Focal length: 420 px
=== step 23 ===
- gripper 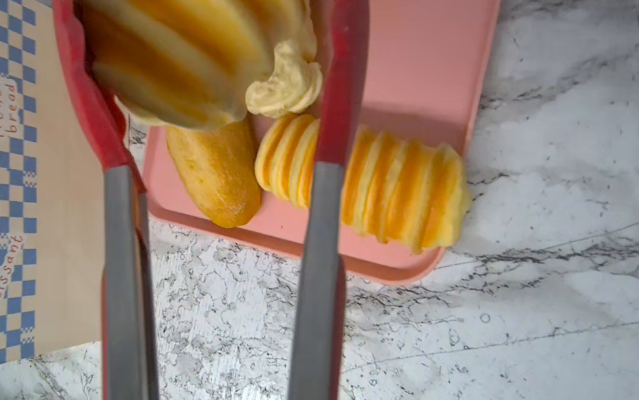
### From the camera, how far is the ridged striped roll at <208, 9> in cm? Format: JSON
{"answer_cm": 11.5}

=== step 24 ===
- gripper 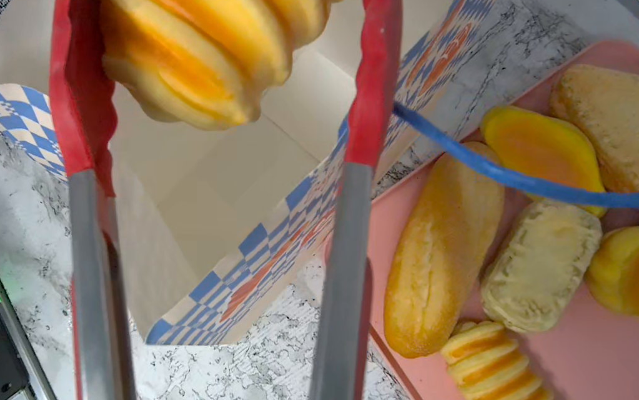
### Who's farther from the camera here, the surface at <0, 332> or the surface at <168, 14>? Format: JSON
{"answer": "surface at <0, 332>"}

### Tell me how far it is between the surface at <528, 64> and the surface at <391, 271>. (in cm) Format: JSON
{"answer_cm": 27.1}

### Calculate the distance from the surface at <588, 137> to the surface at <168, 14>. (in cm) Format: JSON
{"answer_cm": 44.2}

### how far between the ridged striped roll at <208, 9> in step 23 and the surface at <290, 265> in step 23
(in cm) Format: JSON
{"answer_cm": 24.7}

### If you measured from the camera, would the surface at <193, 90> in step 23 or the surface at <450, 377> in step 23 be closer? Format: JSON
{"answer": "surface at <193, 90> in step 23"}

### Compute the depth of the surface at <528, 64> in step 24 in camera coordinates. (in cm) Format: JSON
{"answer_cm": 51.5}

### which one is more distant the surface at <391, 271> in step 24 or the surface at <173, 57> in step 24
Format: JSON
{"answer": "surface at <391, 271> in step 24"}

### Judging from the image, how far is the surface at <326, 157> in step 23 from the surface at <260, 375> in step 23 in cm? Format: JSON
{"answer_cm": 29.3}

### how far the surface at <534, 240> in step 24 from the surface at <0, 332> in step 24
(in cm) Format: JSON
{"answer_cm": 50.7}

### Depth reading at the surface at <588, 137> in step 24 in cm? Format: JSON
{"answer_cm": 45.2}

